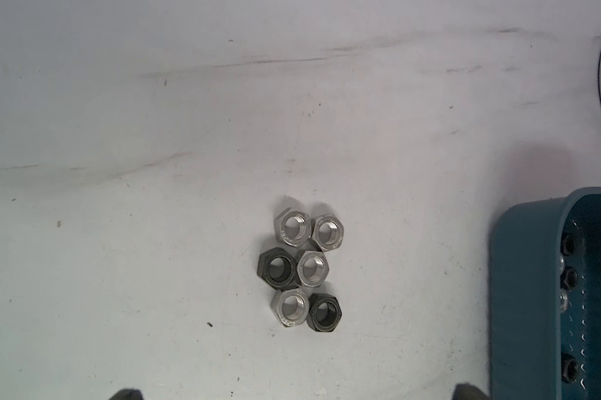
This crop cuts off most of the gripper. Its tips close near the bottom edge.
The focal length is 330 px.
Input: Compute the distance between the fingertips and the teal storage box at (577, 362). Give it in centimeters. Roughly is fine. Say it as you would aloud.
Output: forty centimetres
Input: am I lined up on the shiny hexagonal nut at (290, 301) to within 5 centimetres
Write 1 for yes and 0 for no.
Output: 0
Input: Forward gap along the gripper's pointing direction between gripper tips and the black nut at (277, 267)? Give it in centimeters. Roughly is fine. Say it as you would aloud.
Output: twelve centimetres
